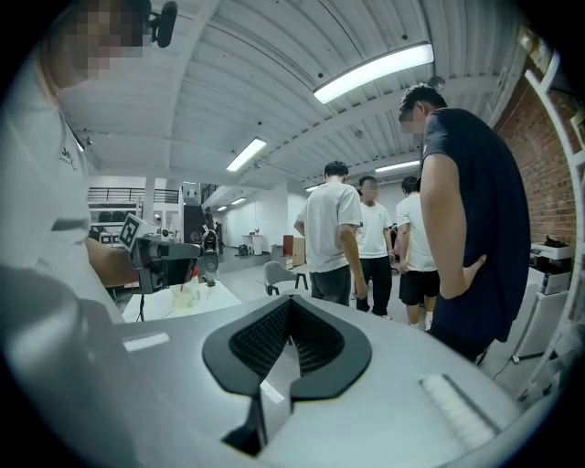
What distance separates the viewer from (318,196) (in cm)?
83.6

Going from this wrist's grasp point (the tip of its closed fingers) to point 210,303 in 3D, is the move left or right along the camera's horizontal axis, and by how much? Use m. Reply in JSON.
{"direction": "left", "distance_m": 0.485}

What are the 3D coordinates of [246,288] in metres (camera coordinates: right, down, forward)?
(-0.976, 1.303, 2.690)

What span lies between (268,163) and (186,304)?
3041 millimetres

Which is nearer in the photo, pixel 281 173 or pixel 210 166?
pixel 210 166

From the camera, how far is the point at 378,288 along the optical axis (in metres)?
1.33

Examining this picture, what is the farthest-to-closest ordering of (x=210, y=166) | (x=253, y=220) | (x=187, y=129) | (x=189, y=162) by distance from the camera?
(x=253, y=220)
(x=210, y=166)
(x=189, y=162)
(x=187, y=129)

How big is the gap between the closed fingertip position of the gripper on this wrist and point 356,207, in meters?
0.72

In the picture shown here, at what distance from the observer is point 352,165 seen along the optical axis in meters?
3.60

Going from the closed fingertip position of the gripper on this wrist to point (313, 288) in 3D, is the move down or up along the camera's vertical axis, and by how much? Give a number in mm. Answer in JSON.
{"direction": "down", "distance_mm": 403}

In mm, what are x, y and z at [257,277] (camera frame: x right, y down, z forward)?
(-913, 1314, 3394)

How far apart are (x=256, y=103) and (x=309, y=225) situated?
6.212ft

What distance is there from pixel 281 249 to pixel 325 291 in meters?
3.51

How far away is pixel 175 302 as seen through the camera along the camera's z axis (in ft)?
1.94

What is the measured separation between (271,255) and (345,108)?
159.37 inches

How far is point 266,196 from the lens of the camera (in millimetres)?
4940

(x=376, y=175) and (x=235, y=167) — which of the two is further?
(x=376, y=175)

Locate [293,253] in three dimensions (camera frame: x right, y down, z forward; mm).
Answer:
(40, 824, 4166)

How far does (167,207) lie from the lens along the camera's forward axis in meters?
6.21

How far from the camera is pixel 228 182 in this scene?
3.92m

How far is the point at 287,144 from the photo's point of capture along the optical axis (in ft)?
8.28

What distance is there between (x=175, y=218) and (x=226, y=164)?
537.2 cm

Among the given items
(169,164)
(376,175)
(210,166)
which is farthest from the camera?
(376,175)

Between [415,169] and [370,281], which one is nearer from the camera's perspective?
[370,281]

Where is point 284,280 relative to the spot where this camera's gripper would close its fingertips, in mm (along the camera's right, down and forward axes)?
(-91, 618, 1557)

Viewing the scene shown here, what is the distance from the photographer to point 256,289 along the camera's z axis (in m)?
2.64

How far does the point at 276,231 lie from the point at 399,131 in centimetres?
427.2
